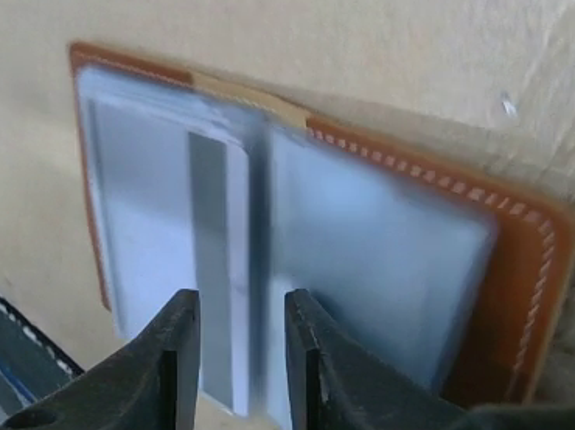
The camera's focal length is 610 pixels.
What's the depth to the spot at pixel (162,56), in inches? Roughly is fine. 7 in
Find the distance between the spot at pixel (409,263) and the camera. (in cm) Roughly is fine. 12 cm
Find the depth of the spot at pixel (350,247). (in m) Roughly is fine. 0.13 m
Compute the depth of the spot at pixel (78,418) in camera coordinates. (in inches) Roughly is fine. 3 in
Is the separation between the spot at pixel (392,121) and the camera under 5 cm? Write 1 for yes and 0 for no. 0
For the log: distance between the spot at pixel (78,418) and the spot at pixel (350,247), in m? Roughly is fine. 0.08 m
